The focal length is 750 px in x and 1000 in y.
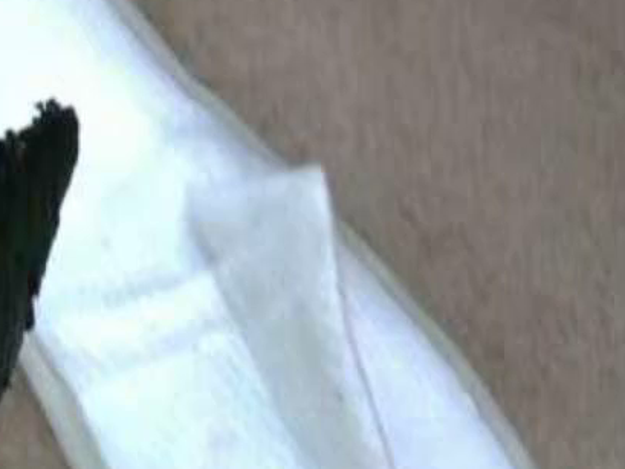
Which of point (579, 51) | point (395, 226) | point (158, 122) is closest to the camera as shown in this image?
point (158, 122)

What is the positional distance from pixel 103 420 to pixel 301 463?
0.058m

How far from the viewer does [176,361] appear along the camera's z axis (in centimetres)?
21.6

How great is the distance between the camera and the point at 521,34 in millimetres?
327

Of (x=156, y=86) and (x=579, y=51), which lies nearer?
(x=156, y=86)

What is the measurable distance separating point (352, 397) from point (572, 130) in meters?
0.157

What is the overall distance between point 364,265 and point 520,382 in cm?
6.4

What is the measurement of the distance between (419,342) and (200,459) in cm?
8.2

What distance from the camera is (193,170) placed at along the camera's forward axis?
0.763 feet

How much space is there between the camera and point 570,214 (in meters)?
0.301

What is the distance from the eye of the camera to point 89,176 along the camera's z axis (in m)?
0.226

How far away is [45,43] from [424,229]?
14.3cm

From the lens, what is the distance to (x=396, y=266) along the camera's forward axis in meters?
0.271

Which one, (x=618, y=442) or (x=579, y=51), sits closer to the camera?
(x=618, y=442)

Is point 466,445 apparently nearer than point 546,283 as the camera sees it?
Yes

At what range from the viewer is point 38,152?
0.110 meters

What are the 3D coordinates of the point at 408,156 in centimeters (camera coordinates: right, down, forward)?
(3.8, -2.3, 29.2)

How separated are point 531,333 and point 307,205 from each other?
0.100 m

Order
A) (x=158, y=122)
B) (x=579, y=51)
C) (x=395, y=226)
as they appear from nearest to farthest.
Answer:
1. (x=158, y=122)
2. (x=395, y=226)
3. (x=579, y=51)

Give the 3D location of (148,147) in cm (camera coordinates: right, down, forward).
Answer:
(-5.1, -2.1, 23.1)

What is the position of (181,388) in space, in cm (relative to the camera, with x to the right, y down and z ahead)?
(-3.7, 3.2, 21.6)

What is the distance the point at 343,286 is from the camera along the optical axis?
25.1 cm

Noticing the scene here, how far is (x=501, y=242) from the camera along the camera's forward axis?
11.38 inches
